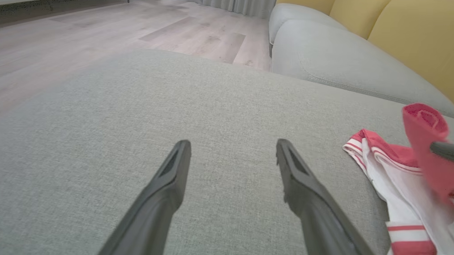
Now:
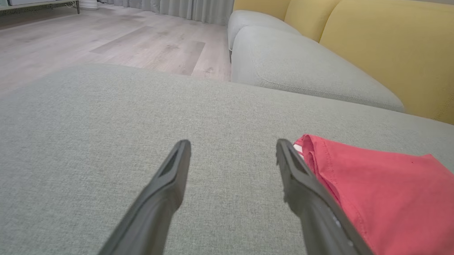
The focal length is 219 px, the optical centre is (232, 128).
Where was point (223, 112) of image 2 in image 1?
[277, 101]
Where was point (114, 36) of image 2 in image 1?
[160, 25]
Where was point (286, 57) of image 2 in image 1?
[334, 53]
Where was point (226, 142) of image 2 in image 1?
[282, 129]
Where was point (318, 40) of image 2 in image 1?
[366, 37]
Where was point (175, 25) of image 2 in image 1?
[217, 16]
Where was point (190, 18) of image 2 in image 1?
[231, 10]
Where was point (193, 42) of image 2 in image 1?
[234, 34]
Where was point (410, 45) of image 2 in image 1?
out of view
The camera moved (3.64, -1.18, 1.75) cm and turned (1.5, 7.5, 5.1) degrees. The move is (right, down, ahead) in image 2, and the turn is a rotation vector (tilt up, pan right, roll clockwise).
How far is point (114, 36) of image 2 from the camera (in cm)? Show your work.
Match in image 1: (160, 25)
Lens distortion: small
Without the rotation = (160, 25) rotated by (-1.5, -7.5, -5.1) degrees = (118, 35)
Disparity in x = 118 - 114 = 4 px, too small to triangulate
Estimated depth ≈ 189.7 cm
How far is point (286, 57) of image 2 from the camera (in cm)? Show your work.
Match in image 1: (334, 53)
Lens distortion: small
Without the rotation = (334, 53) rotated by (-1.5, -7.5, -5.1) degrees = (294, 56)
Disparity in x = 294 - 286 = 8 px, too small to triangulate
Estimated depth ≈ 80.8 cm
